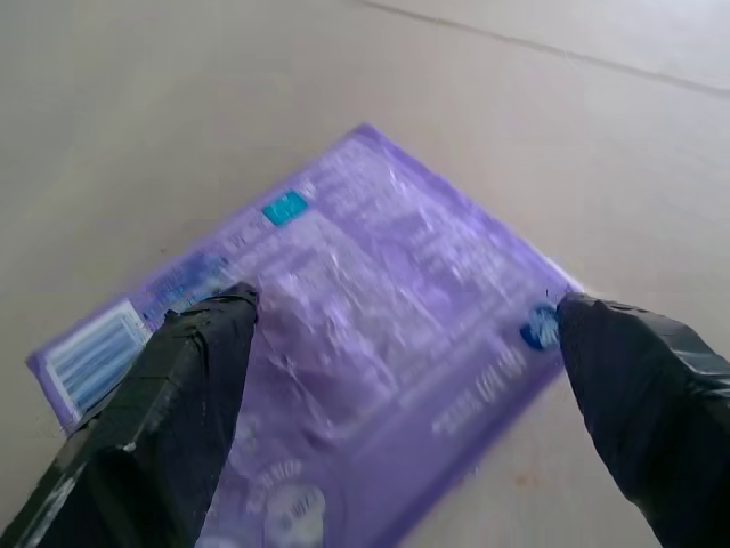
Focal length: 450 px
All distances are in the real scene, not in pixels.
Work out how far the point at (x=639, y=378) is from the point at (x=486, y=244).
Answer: about 3.0 in
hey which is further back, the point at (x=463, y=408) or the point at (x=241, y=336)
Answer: the point at (x=463, y=408)
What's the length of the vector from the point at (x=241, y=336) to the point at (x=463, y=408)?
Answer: about 2.4 in
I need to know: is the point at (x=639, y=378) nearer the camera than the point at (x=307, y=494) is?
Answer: yes
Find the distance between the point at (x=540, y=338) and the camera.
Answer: about 4.8 in
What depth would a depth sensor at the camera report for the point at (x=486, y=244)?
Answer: about 5.6 in
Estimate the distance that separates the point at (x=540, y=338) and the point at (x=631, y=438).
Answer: about 2.0 in
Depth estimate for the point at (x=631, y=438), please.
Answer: about 2.9 in
